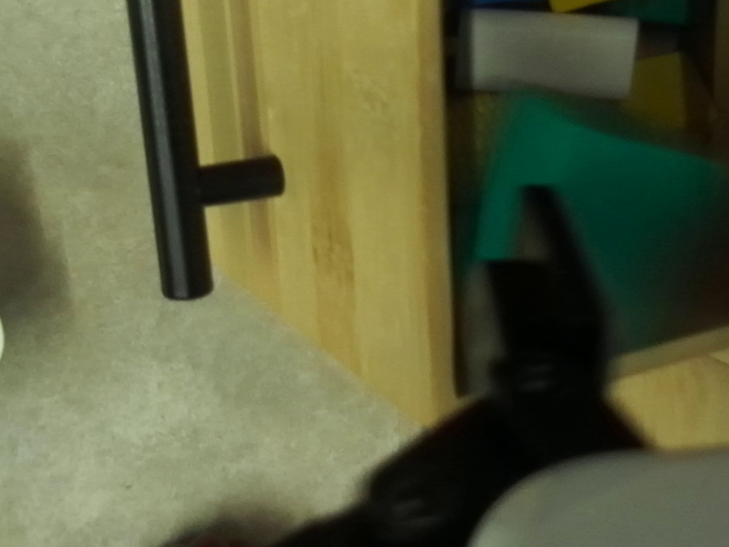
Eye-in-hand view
[request] The surface at 592,496 or the surface at 63,0, which one's closer?
Options: the surface at 63,0 | the surface at 592,496
[reply] the surface at 592,496
[request] what is distance of the surface at 256,507 to the camera
Options: 363 millimeters | 210 millimeters
[reply] 363 millimeters
[request] Find the distance between the surface at 283,42 and the camera.
Options: 220 millimeters | 87 millimeters | 138 millimeters
[reply] 220 millimeters
[request] Determine whether the surface at 584,17 is located at a distance greater than 500 millimeters from the camera.
Options: No | Yes
[reply] No
[request] What is the true 3D distance from the surface at 584,17 to the surface at 592,496?
Options: 126 millimeters | 232 millimeters
[reply] 232 millimeters
[request] Work out whether the surface at 716,1 or the surface at 694,350 is the more distant one.
Options: the surface at 694,350 | the surface at 716,1
[reply] the surface at 716,1
